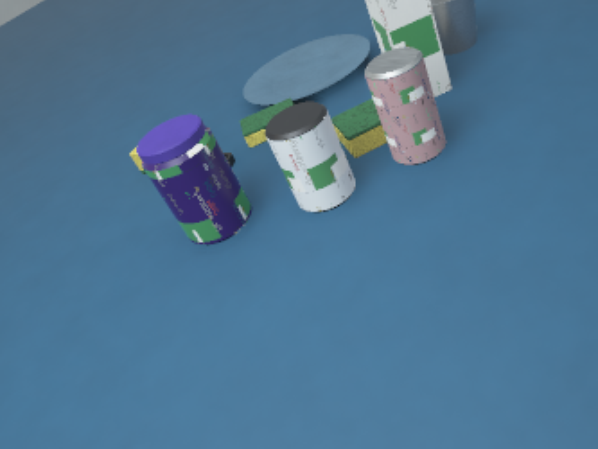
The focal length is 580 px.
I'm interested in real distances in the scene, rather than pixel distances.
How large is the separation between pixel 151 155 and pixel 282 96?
0.381m

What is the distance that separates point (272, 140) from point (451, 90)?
297mm

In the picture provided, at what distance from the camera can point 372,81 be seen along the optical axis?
624 millimetres

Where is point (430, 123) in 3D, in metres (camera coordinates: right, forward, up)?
(0.148, 0.646, 0.115)

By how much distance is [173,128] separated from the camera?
67.0 centimetres

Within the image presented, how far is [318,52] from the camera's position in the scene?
3.472 ft

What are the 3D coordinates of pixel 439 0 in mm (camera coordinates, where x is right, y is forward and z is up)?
(215, 879, 343)

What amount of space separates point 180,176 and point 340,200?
0.182 metres

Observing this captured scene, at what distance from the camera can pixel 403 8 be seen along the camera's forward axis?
2.336 feet

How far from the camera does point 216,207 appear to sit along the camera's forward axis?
67.9 cm

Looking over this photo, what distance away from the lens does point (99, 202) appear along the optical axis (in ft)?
3.060

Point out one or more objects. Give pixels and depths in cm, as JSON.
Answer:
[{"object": "box", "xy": [406, 18], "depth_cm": 72.0}, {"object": "can", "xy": [311, 157], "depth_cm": 62.8}, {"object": "jar", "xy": [194, 180], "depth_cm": 65.4}]

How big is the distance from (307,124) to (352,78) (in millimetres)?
356

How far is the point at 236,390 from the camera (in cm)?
51.7

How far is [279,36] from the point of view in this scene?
1238mm
